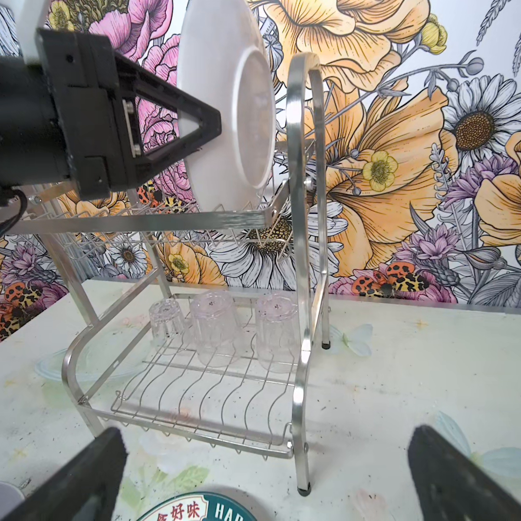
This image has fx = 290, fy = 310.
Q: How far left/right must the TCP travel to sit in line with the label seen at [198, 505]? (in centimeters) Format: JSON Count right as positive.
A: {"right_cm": -7.5}
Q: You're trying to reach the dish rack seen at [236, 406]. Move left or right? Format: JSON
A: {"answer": "left"}
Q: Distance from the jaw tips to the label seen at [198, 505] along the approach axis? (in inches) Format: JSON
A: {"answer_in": 4.9}
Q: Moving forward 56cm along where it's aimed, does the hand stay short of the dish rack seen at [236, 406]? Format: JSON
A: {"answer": false}
